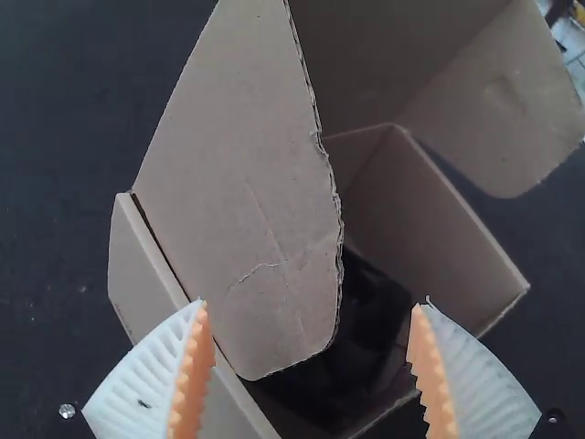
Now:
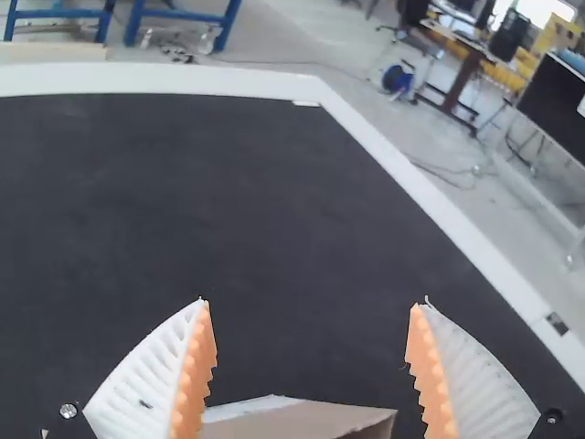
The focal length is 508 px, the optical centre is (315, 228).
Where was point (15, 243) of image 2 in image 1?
[130, 28]
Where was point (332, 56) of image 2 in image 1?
out of view
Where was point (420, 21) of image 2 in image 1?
out of view
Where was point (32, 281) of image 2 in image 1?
[148, 63]
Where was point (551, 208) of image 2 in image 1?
out of view
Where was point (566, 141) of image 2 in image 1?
out of view
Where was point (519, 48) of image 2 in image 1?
out of view
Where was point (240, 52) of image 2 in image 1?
out of view
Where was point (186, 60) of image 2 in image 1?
out of view
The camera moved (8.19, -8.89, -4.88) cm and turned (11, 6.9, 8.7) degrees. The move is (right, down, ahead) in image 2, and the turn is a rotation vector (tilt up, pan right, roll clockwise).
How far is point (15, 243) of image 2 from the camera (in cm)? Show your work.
Match in image 1: (130, 28)
Lens distortion: too large to triangulate
Depth ≈ 43.8 cm
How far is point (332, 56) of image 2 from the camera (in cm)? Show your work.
Match in image 1: out of view, so can't triangulate
Depth ≈ 393.1 cm
